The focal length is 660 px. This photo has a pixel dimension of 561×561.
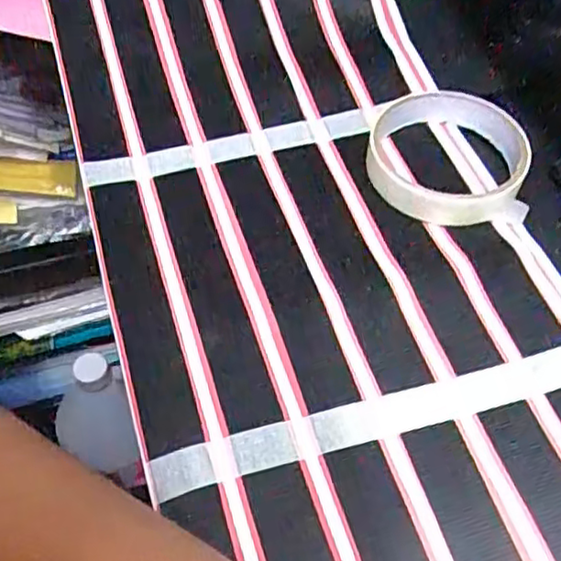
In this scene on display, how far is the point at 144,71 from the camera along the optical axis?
60.5cm

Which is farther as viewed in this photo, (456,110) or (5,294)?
(5,294)

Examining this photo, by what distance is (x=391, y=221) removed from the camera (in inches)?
14.88

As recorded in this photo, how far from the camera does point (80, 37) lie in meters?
0.542

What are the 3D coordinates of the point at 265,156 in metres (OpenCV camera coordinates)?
(-0.009, -0.072, 0.384)

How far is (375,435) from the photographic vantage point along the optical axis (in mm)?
279

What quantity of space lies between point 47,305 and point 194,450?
59.3 centimetres

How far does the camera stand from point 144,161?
0.366 m

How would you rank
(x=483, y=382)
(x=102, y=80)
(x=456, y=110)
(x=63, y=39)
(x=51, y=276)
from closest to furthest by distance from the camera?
1. (x=483, y=382)
2. (x=456, y=110)
3. (x=63, y=39)
4. (x=102, y=80)
5. (x=51, y=276)

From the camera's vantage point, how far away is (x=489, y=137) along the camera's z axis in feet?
1.283

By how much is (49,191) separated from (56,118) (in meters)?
0.072

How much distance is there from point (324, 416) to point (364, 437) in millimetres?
19

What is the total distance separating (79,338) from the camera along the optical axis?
84.8 cm

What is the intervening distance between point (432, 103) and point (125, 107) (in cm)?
36.6

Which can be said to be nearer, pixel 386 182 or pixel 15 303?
pixel 386 182

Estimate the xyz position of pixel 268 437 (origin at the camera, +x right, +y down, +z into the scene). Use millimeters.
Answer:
(-5, 67, 277)

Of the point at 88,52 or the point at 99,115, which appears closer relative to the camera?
the point at 88,52

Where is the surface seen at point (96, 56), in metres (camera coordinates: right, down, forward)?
(-0.159, -0.194, 0.576)

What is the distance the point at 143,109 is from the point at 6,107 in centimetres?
12.7

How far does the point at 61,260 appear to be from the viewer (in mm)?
721

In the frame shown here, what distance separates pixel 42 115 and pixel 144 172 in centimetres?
33.5

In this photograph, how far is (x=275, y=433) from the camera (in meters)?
0.279

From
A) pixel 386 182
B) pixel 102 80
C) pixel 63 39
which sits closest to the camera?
pixel 386 182
